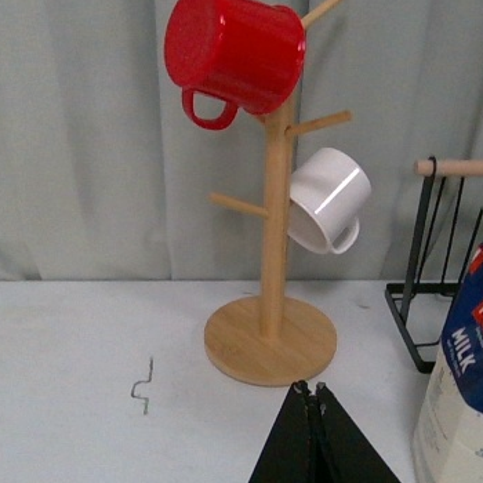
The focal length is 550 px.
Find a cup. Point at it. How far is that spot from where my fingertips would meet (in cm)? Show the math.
Where the fingertips would meet: at (296, 386), depth ~ 10.2 cm
Cup: at (329, 186), depth ~ 46.3 cm
Ahead = object depth - fingertip depth = 46.3 - 10.2 = 36.1 cm
Right of the fingertips ~ 5.9 cm
Down from the fingertips ~ -9.1 cm
Straight-line distance = sqrt(ahead**2 + right**2 + down**2) = sqrt(36.1**2 + 5.9**2 + (-9.1)**2) = 37.7 cm
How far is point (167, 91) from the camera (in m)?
0.47
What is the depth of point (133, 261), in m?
0.60
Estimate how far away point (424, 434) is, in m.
0.39
